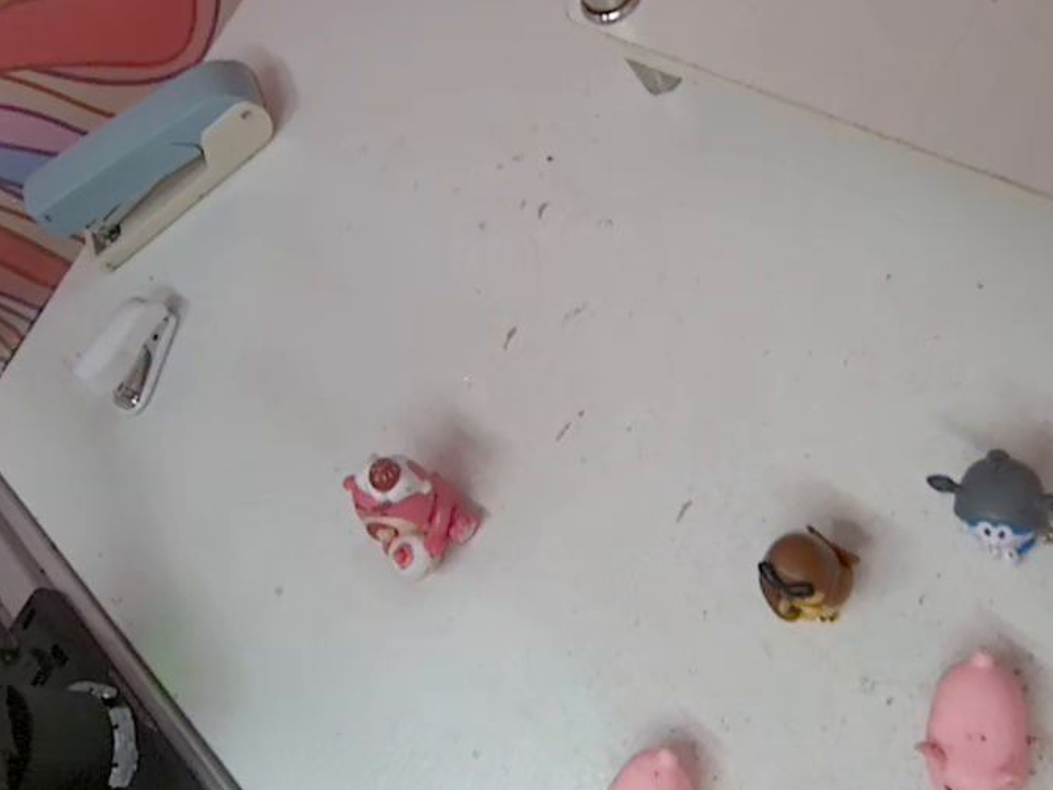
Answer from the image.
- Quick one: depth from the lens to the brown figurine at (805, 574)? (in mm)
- Around 381 mm.
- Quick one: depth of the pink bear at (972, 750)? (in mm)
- Around 350 mm.
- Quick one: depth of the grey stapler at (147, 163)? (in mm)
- Around 628 mm.
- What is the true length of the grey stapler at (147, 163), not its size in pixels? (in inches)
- That's around 5.8 in.
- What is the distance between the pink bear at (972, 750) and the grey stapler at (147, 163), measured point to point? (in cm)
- Just about 51.8 cm.
